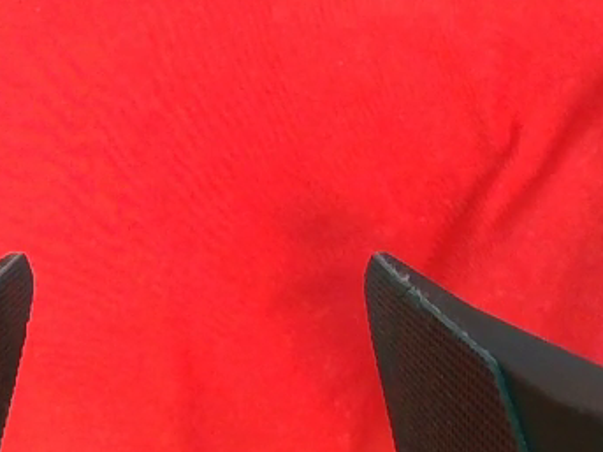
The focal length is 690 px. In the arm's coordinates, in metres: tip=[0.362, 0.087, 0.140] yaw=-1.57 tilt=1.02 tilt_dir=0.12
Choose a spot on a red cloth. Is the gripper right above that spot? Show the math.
Red cloth: at (199, 32)
Where the gripper would land: (262, 272)
Error right in the image ≈ -0.024 m
Error up in the image ≈ 0.097 m
Image right, in the arm's axes = (cos(yaw), sin(yaw)) = (cos(-1.57), sin(-1.57)) = (0.001, -1.000)
Image up, in the arm's axes = (-sin(yaw), cos(yaw)) = (1.000, 0.001)
Move = error right * image right + error up * image up = -0.024 * (0.001, -1.000) + 0.097 * (1.000, 0.001) = (0.097, 0.024) m
New position = tip + move = (0.362, 0.087) + (0.097, 0.024) = (0.459, 0.111) m
Length of the move = sqrt(0.097^2 + 0.024^2) = 0.100 m
Lined up (within 0.02 m)? 0.100 >= 0.02, so no
